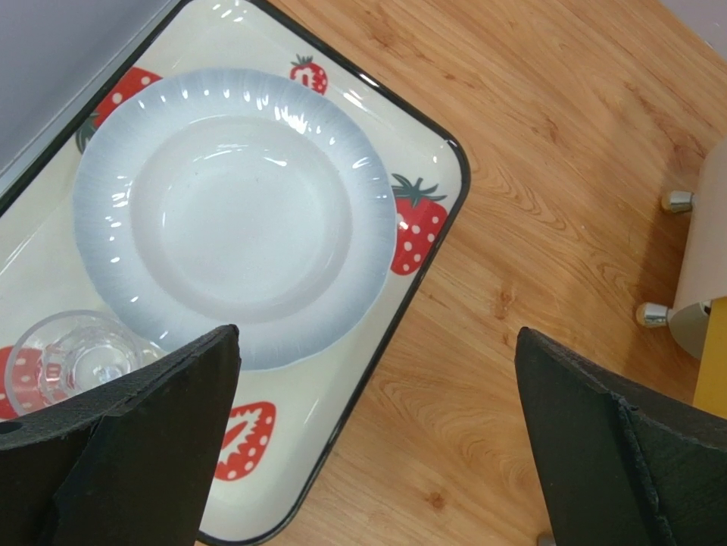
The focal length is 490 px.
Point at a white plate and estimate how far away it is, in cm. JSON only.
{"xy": [236, 207], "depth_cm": 35.6}
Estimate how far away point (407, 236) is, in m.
0.405
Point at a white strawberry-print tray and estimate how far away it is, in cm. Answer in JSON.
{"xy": [10, 279], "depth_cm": 31.2}
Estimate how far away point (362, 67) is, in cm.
42.3
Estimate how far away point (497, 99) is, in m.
0.461
